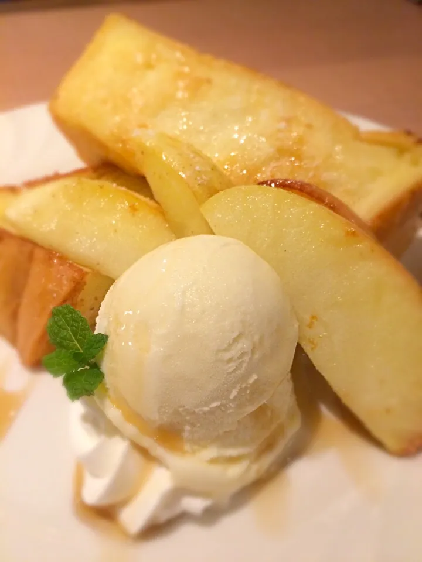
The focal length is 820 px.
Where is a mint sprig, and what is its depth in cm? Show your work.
Pixel: (74, 351)
Opposite edges: (63, 304), (84, 396)
Size in the image = √((84 - 63)² + (396 - 304)²) = 94 px
Real size ≈ 2.4 cm
Distance from the camera = focal length × real size / size in the image = 820 × 2.4 / 94 = 20.9 cm
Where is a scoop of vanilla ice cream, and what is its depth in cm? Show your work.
Pixel: (200, 342)
Opposite edges: (176, 240), (223, 448)
Size in the image = √((223 - 176)² + (448 - 240)²) = 213 px
Real size ≈ 5.4 cm
Distance from the camera = focal length × real size / size in the image = 820 × 5.4 / 213 = 20.8 cm
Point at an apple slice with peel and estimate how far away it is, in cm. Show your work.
Pixel: (91, 222)
Opposite edges: (7, 207), (173, 237)
Size in the image = √((173 - 7)² + (237 - 207)²) = 169 px
Real size ≈ 4.8 cm
Distance from the camera = focal length × real size / size in the image = 820 × 4.8 / 169 = 23.3 cm
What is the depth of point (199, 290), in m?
0.20
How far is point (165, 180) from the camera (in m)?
0.23
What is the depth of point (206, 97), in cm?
27.2
